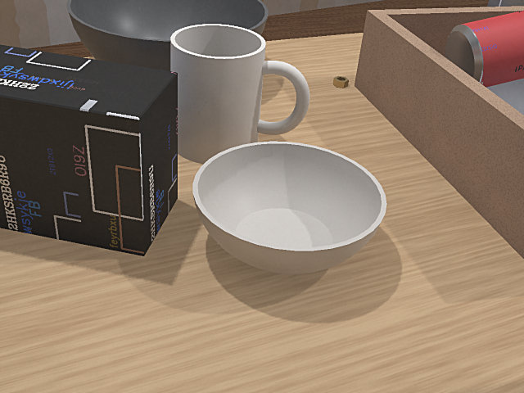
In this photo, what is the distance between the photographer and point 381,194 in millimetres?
380

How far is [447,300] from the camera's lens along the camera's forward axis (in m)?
0.367

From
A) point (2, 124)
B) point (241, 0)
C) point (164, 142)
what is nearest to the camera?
point (2, 124)

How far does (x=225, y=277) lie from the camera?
369 millimetres

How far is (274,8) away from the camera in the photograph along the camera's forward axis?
359.6cm

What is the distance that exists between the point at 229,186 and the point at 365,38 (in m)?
0.247

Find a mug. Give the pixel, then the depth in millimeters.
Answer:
[226,89], 438 millimeters

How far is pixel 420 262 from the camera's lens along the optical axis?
394mm

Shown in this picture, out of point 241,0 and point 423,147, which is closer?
point 423,147

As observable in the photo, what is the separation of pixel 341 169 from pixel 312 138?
0.348ft

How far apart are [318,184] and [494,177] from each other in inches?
4.69

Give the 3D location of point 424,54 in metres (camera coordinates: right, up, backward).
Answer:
(0.127, 0.111, -0.489)

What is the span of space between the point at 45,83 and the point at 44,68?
0.021m

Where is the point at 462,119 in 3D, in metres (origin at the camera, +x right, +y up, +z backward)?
(0.145, 0.056, -0.452)

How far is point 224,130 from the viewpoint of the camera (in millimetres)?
456

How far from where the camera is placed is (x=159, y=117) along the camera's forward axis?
1.178ft

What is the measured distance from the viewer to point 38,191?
36.7 centimetres

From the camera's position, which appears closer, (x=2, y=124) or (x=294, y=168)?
(x=2, y=124)
